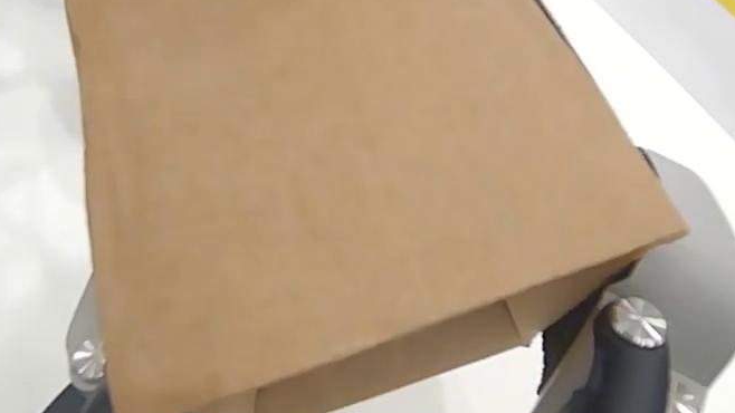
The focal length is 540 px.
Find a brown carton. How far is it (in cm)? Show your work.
Pixel: (358, 166)
Endpoints: (88, 198), (611, 113)
Span in the image = sqrt((611 - 88)^2 + (198 - 113)^2) = 530 px
Real span ≈ 7.7 cm
Distance = focal length * real span / span in the image = 540 * 7.7 / 530 = 7.8 cm
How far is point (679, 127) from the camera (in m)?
0.310
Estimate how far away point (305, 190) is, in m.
0.074
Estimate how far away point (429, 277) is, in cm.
6.9
